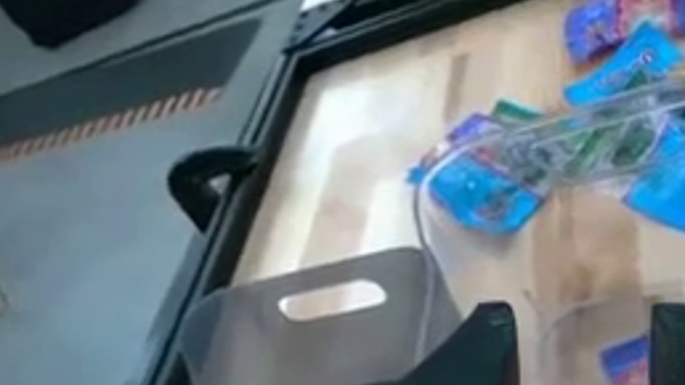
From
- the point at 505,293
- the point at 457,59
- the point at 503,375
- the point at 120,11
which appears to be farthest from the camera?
the point at 120,11

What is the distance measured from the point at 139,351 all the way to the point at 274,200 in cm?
171.0

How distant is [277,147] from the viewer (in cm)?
68.0

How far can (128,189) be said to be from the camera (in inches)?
114.83

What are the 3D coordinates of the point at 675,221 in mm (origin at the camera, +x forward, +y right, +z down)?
(419, 170, 15)

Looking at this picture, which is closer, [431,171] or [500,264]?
[500,264]

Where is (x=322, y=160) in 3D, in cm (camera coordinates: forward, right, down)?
(64.2, -1.2, -2.3)

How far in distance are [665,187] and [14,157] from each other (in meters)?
3.499

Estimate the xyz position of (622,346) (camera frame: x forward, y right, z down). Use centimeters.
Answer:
(36.4, 12.3, 6.8)

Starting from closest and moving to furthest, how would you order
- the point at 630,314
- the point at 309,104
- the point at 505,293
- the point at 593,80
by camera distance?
the point at 630,314, the point at 505,293, the point at 593,80, the point at 309,104

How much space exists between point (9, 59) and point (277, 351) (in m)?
4.543

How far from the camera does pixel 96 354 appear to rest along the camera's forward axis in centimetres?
233.3

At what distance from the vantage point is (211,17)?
371.2cm

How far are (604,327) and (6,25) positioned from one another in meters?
5.216

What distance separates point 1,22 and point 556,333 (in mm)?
5294

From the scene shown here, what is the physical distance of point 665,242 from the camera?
1.358 ft

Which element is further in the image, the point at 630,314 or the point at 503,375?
the point at 630,314

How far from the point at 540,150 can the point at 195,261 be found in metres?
0.242

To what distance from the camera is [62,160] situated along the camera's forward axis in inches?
132.72

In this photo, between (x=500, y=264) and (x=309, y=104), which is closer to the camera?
(x=500, y=264)

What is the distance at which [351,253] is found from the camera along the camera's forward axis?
545 mm

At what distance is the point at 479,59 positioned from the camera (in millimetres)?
632

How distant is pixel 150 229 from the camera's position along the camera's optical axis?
2.656 meters
